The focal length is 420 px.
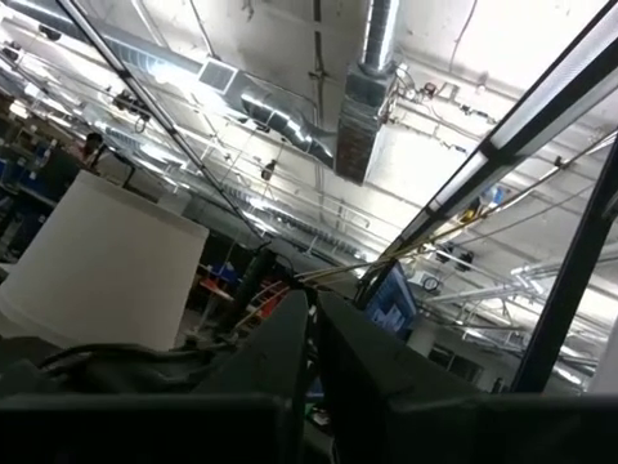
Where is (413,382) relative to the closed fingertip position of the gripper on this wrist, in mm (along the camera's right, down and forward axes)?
(14, 2, -48)

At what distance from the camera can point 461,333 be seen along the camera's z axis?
474.1 cm

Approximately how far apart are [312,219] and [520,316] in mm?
2552

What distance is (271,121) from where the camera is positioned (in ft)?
11.486

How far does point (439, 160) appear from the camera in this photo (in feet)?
10.392

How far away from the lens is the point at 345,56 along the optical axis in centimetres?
275.4

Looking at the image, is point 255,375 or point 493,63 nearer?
point 255,375

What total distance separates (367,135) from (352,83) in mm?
564

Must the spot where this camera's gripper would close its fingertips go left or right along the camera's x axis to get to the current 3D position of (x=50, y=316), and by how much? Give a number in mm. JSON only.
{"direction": "left", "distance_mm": 313}

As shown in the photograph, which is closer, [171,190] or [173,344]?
[173,344]

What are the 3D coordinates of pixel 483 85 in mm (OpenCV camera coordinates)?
(992, -837, 2470)

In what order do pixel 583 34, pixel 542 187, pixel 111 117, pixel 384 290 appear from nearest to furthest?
1. pixel 384 290
2. pixel 583 34
3. pixel 542 187
4. pixel 111 117

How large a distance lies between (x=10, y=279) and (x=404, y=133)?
9.470 feet

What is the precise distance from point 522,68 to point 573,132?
1.751 feet

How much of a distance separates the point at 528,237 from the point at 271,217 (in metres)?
2.820

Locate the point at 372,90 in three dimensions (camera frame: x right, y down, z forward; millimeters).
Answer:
(363, -816, 2456)

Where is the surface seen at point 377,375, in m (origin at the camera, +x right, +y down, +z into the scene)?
(0.010, 0.022, 0.064)

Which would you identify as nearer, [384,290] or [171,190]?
[384,290]

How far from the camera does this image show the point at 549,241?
3672 millimetres

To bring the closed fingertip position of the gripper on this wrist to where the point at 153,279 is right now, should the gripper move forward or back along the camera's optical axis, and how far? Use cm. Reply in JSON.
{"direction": "forward", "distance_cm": 41.9}

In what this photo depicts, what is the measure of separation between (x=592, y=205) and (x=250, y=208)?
473.1 cm

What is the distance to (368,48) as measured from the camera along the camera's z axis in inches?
85.58

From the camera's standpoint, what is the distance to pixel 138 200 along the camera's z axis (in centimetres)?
51.6

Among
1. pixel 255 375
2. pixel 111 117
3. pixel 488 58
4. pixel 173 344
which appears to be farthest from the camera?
pixel 111 117

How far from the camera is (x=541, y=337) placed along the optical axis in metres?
0.684

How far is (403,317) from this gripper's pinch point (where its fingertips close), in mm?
1281

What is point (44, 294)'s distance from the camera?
484 mm
